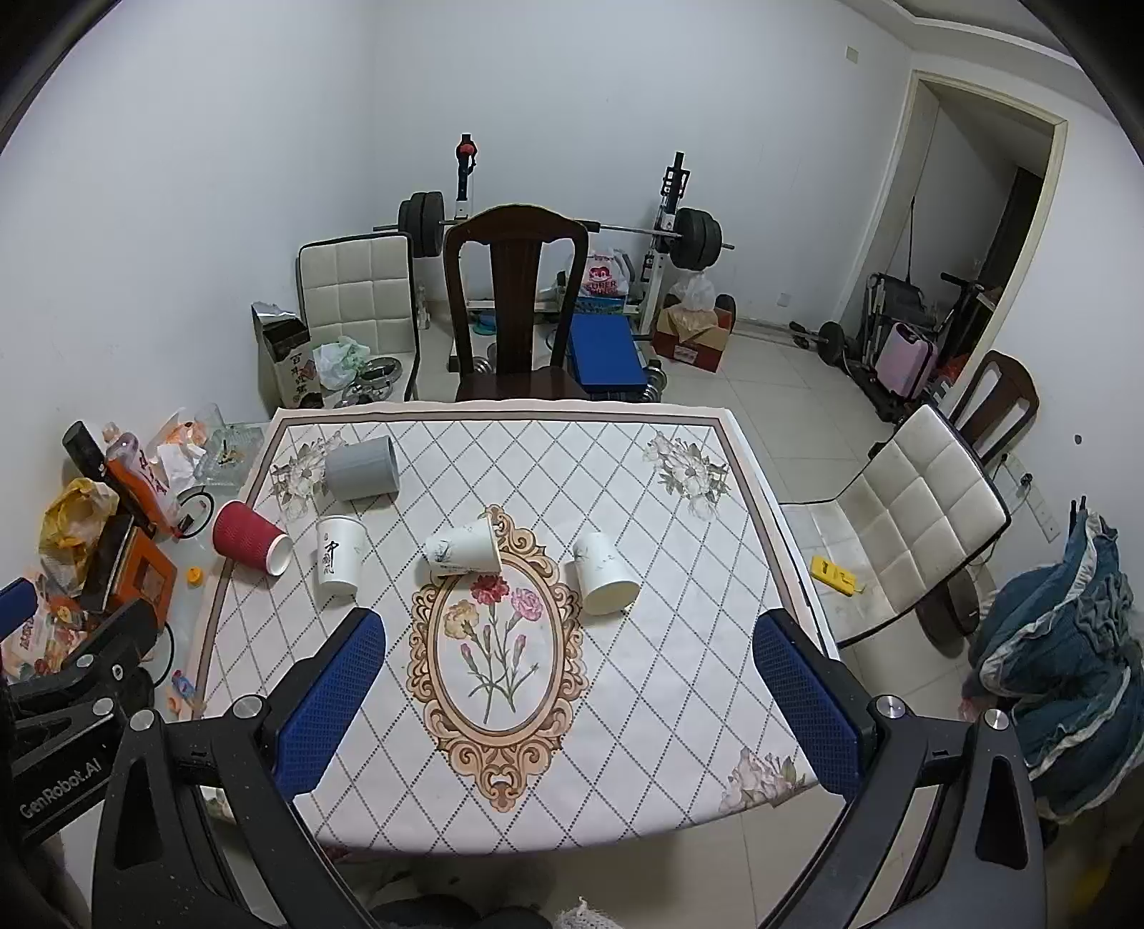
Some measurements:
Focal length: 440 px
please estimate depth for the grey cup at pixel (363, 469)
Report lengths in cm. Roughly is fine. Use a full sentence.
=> Looking through the camera, the grey cup at pixel (363, 469) is about 58 centimetres away.
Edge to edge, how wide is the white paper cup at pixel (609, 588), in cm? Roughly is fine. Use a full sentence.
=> The span of the white paper cup at pixel (609, 588) from edge to edge is 6 centimetres.
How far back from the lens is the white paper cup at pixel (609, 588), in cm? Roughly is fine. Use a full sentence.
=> The camera sees the white paper cup at pixel (609, 588) at a depth of 51 centimetres.
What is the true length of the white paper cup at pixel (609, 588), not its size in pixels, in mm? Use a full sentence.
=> The physical length of the white paper cup at pixel (609, 588) comes to roughly 103 millimetres.
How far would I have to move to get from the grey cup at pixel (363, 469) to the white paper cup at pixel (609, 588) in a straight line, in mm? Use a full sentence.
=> The straight-line distance between the grey cup at pixel (363, 469) and the white paper cup at pixel (609, 588) is 373 millimetres.
